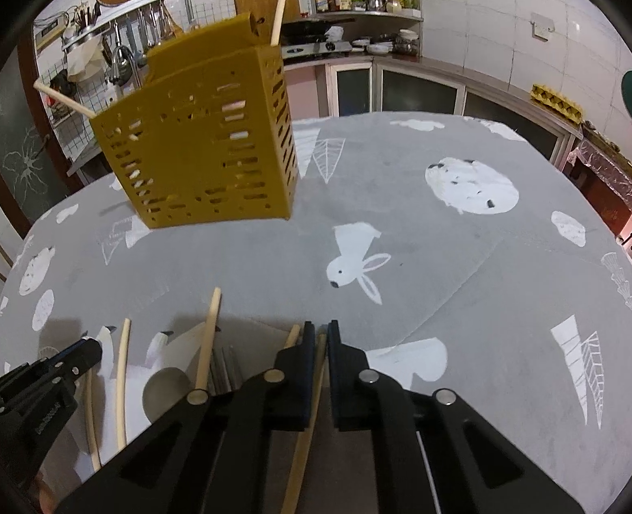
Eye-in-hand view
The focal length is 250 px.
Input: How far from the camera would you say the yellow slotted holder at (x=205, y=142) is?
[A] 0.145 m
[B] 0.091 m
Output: A
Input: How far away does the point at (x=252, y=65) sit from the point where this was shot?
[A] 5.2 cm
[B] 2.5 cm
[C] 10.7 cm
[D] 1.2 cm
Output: C
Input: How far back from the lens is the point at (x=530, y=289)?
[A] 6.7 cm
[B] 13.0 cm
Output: B
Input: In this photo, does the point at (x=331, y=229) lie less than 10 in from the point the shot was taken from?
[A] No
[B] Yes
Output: B
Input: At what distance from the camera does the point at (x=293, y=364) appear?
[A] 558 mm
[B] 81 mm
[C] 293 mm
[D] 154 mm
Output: B
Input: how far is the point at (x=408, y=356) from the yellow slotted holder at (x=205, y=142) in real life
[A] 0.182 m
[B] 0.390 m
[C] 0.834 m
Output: A
